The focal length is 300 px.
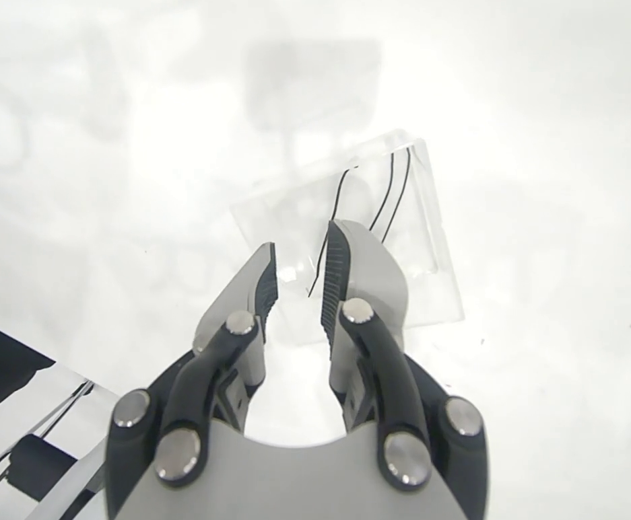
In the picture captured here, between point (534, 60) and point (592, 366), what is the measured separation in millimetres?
190

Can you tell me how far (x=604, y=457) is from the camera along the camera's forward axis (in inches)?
9.67

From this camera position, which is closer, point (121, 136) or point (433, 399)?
point (433, 399)

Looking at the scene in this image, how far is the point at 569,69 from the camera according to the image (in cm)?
13.7

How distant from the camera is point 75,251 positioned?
0.22 m

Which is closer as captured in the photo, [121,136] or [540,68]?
[540,68]

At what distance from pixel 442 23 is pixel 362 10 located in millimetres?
37

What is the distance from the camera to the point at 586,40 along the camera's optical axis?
13.1 centimetres

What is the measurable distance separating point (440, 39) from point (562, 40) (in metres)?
0.05

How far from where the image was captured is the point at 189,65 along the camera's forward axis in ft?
0.50

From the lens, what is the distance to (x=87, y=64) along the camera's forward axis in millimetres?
157

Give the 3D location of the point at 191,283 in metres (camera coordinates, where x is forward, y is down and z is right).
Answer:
(0.222, 0.017, -0.095)

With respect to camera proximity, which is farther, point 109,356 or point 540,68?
point 109,356

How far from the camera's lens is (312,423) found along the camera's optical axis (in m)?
0.28

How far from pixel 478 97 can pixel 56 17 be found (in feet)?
0.75

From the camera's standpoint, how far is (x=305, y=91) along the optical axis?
15.2 cm

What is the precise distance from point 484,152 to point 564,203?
50 millimetres

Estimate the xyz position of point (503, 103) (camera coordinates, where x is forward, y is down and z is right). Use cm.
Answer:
(14.5, -7.5, 8.9)

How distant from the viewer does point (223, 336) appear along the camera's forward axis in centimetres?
8.1

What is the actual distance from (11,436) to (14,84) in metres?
2.41

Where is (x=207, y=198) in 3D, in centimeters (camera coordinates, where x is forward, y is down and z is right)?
(18.7, -4.0, -7.0)

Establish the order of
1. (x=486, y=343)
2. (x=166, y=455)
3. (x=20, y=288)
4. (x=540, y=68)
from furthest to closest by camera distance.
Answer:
(x=20, y=288)
(x=486, y=343)
(x=540, y=68)
(x=166, y=455)

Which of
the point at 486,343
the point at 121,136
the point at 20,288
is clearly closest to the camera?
the point at 121,136
